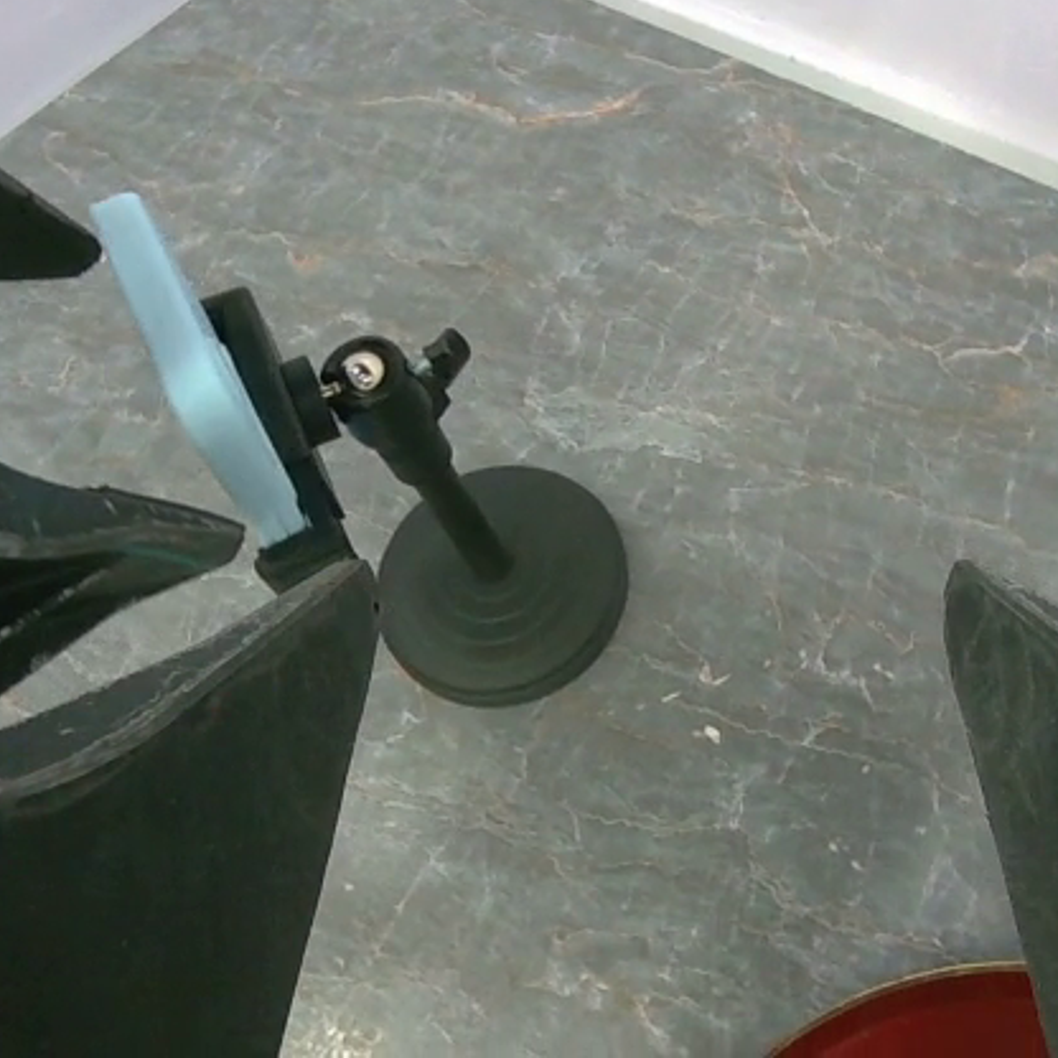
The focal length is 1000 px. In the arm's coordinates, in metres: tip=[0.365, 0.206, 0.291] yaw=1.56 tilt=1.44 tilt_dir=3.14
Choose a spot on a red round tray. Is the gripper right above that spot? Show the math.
Red round tray: at (975, 1008)
Where the gripper would land: (720, 892)
Offset right in the image ≈ 0.088 m
Offset up in the image ≈ -0.041 m
Image right, in the arm's axes = (cos(yaw), sin(yaw)) = (cos(1.56), sin(1.56)) = (0.011, 1.000)
Image up, in the arm's axes = (-sin(yaw), cos(yaw)) = (-1.000, 0.011)
Move = offset right × image right + offset up × image up = 0.088 × (0.011, 1.000) + (-0.041) × (-1.000, 0.011) = (0.042, 0.088) m
New position = tip + move = (0.365, 0.206) + (0.042, 0.088) = (0.407, 0.294) m
Length of the move = √(0.042² + 0.088²) = 0.098 m
Lined up (within 0.02 m)? 0.098 ≥ 0.02, so no
